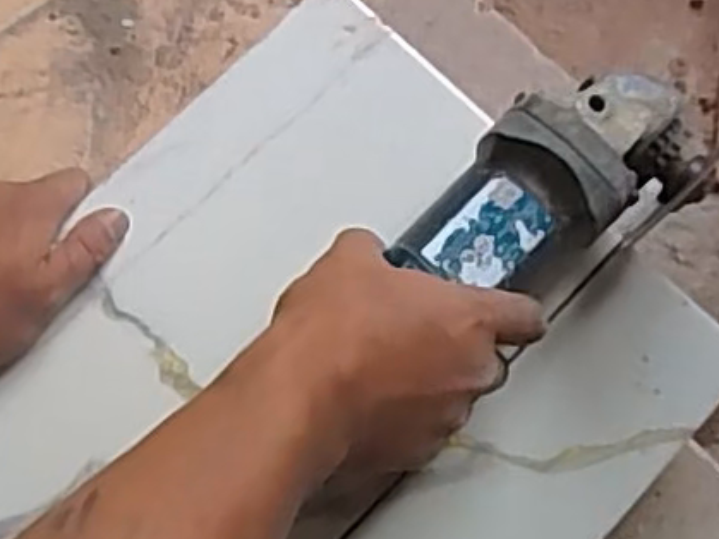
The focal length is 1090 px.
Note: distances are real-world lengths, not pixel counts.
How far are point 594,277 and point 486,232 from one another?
0.095 meters

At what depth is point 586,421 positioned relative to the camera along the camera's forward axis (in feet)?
1.861

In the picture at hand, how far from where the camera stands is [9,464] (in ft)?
1.765

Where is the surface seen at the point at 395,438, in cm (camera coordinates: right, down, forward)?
(1.4, 6.9, 45.9)

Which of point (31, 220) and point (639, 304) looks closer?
point (31, 220)

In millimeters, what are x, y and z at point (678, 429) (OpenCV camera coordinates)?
(161, 80, 570)

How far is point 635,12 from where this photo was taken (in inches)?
28.47

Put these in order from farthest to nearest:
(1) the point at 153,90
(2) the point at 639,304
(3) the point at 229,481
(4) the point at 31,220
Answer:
(1) the point at 153,90 → (2) the point at 639,304 → (4) the point at 31,220 → (3) the point at 229,481

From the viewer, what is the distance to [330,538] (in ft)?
1.773

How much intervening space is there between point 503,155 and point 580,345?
118 mm

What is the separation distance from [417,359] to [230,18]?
327 millimetres

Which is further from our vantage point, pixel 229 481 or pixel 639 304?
pixel 639 304

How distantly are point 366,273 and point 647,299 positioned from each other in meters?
0.181

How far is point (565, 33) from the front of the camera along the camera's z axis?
714 millimetres

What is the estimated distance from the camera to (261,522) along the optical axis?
37.7cm

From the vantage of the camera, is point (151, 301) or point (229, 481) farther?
point (151, 301)

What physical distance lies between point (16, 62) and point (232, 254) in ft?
0.719

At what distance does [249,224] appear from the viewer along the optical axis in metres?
0.575

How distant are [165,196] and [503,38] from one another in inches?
8.46

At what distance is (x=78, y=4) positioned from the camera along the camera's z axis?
683 millimetres

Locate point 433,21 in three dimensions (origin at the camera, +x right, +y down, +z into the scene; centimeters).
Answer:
(4.2, -14.3, 62.1)

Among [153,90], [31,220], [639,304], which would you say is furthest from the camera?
[153,90]

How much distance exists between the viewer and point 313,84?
59.8 centimetres
